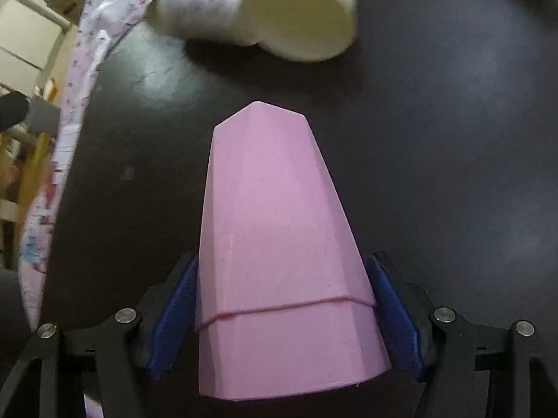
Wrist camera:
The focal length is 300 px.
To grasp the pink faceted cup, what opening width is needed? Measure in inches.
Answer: ~2.3 in
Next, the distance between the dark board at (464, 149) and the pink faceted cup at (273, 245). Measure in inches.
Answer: ~4.8 in
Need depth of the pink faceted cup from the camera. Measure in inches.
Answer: ~3.9 in
